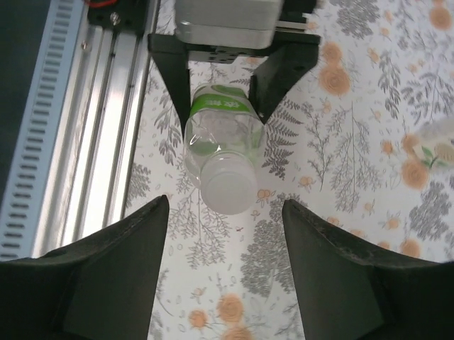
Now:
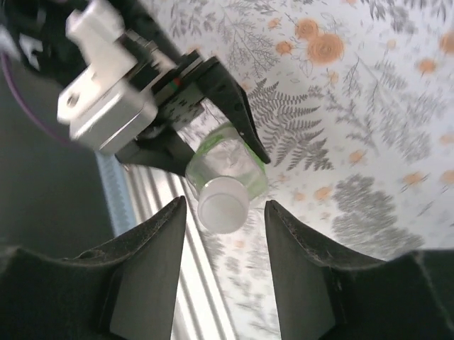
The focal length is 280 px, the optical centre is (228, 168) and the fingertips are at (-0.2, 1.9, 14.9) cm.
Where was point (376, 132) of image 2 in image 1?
[329, 172]
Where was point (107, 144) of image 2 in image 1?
[205, 29]
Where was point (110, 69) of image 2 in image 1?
out of view
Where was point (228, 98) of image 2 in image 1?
[289, 79]
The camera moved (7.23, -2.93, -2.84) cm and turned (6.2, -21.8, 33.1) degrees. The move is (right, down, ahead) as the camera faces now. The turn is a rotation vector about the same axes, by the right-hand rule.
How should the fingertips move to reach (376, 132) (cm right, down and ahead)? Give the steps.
In image 1: (329, 172)
Lens distortion: small
With the camera's turn undone = (329, 172) rotated by (-6.2, 21.8, -33.1) degrees = (459, 101)
Disparity in x = 459 - 376 = 83 px
Pixels from centre = 459 - 228 = 231 px
Depth = (focal length · move right - pixels from centre · move ahead) / disparity = (280 · 7.23 - 231 · (-2.84)) / 83 = (2024.4 - (-656.04)) / 83 = 2680.44 / 83 = 32.3 cm
Right of the camera ≈ 17.2 cm
Down from the camera ≈ -4.3 cm
From the fingertips = (right, down, depth) - fingertips = (17.2, -4.3, 32.3) - (-0.2, 1.9, 14.9) = (17.4, -6.2, 17.4) cm
Between the fingers? no
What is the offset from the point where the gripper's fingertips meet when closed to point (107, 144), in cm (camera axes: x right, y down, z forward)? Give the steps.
In image 1: (205, 29)
Lens distortion: small
With the camera's turn undone = (205, 29) rotated by (-6.2, 21.8, -33.1) degrees = (245, 68)
Disparity in x = 245 - 107 = 138 px
Pixels from centre = 245 - 228 = 17 px
Depth = (focal length · move right - pixels from centre · move ahead) / disparity = (280 · 7.23 - 17 · (-2.84)) / 138 = (2024.4 - (-48.28)) / 138 = 2072.68 / 138 = 15.0 cm
Right of the camera = (x - centre x) · depth / focal length = (107 - 228) · 15.0 / 280 = -6.5 cm
Down from the camera = (y - centre y) · depth / focal length = (144 - 168) · 15.0 / 280 = -1.3 cm
From the fingertips = (right, down, depth) - fingertips = (-6.5, -1.3, 15.0) - (-0.2, 1.9, 14.9) = (-6.3, -3.2, 0.1) cm
Between the fingers? no
